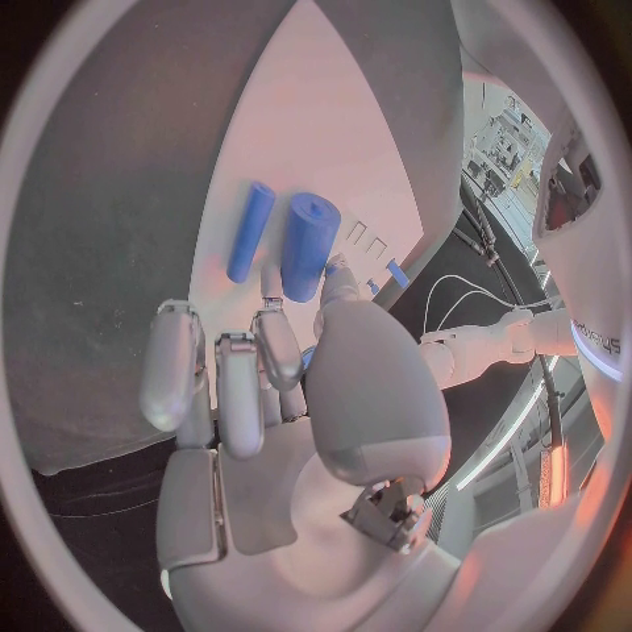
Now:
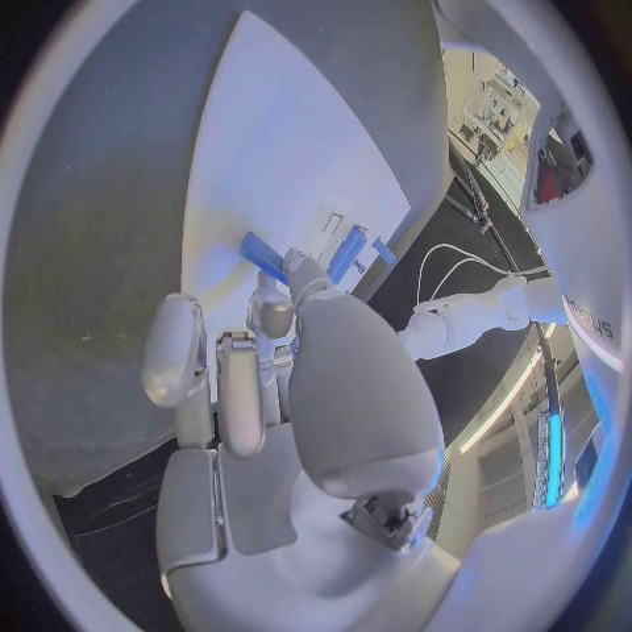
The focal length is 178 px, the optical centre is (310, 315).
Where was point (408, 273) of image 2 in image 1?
[417, 299]
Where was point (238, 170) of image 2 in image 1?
[276, 149]
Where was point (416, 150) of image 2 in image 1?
[435, 174]
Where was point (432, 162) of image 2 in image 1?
[447, 189]
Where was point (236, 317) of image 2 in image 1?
[247, 317]
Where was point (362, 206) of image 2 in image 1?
[383, 221]
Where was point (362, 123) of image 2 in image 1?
[392, 135]
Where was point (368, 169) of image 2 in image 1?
[392, 183]
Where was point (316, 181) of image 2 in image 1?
[346, 183]
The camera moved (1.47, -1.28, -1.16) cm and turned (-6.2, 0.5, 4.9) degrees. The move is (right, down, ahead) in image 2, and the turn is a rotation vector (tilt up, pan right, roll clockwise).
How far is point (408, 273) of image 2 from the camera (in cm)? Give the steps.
Match in image 1: (417, 299)
Lens distortion: too large to triangulate
Depth ≈ 70.6 cm
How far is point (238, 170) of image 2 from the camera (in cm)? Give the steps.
Match in image 1: (276, 149)
Lens distortion: too large to triangulate
Depth ≈ 8.2 cm
